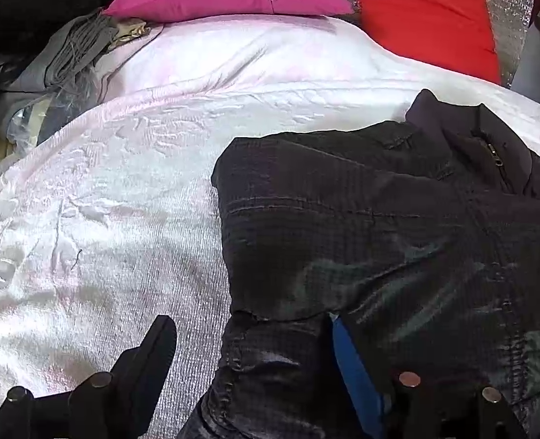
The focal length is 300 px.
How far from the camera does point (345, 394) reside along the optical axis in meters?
0.10

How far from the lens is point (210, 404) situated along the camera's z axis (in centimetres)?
10.4

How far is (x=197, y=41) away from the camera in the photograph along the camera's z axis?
1.386ft

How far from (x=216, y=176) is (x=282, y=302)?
113 mm

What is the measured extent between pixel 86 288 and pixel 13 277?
101mm

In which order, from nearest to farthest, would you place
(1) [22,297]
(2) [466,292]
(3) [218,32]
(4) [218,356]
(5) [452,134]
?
(2) [466,292]
(4) [218,356]
(1) [22,297]
(5) [452,134]
(3) [218,32]

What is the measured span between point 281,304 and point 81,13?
1.949 feet

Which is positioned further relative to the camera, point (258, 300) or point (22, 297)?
point (22, 297)

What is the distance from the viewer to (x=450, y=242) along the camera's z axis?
142mm

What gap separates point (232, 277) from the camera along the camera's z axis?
14.4 centimetres

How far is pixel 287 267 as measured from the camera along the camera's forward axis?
139 millimetres

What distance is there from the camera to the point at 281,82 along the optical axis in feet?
1.37

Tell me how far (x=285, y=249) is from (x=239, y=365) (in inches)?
2.34

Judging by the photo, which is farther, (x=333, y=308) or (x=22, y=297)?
(x=22, y=297)

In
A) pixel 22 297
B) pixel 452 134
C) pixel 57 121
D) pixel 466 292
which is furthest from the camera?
pixel 57 121

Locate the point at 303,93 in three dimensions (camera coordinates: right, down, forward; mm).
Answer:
(46, -169, 378)

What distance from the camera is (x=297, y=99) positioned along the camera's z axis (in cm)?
36.4

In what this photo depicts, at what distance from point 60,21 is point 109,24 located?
9.5 centimetres

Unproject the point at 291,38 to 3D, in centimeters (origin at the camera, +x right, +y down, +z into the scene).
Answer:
(3.7, -28.8, 41.6)

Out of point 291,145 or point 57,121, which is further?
point 57,121

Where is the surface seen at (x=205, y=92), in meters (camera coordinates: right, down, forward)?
(-0.093, -0.190, 0.413)

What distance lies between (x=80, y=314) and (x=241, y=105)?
29.9 centimetres

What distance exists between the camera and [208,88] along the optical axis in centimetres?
41.9
